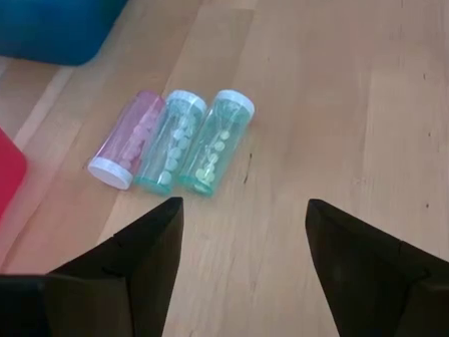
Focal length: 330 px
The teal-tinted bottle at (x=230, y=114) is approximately 0.024 m in width.
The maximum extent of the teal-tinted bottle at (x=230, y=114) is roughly 0.065 m.
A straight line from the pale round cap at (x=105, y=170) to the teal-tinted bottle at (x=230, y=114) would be 0.081 m long.
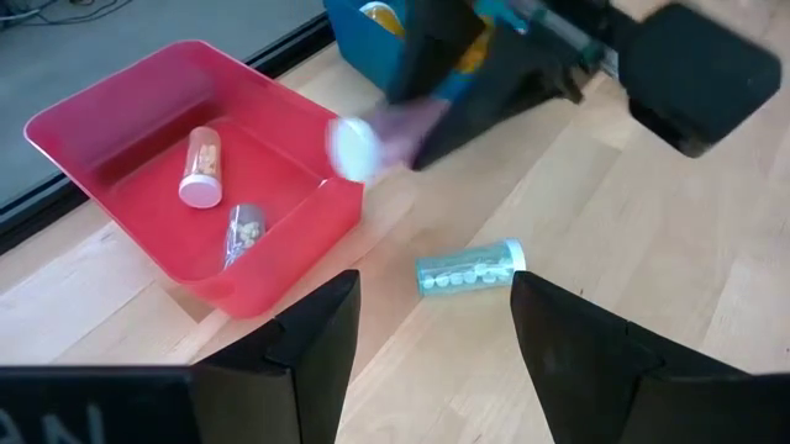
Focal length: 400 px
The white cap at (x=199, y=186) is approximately 0.028 m in width.
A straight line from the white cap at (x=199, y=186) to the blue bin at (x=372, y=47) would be 0.178 m long.
